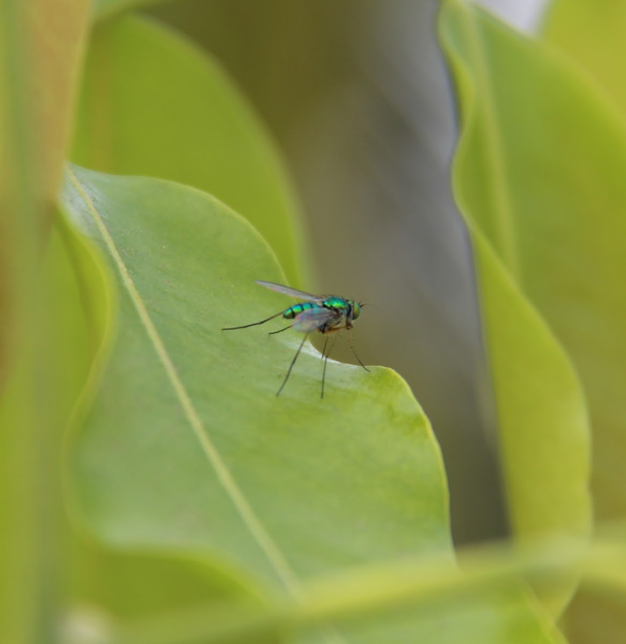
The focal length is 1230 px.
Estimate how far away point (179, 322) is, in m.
0.058
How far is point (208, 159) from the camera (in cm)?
9.0
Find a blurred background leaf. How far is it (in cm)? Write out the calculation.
Position in the image: (182, 129)
Opposite edges: (89, 45), (306, 262)
Apparent size = √((306 − 89)² + (262 − 45)²) = 307 px
Physical size ≈ 2.2 cm
Depth = focal length × physical size / apparent size = 1230 × 2.2 / 307 = 8.8 cm
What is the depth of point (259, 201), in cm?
8.8
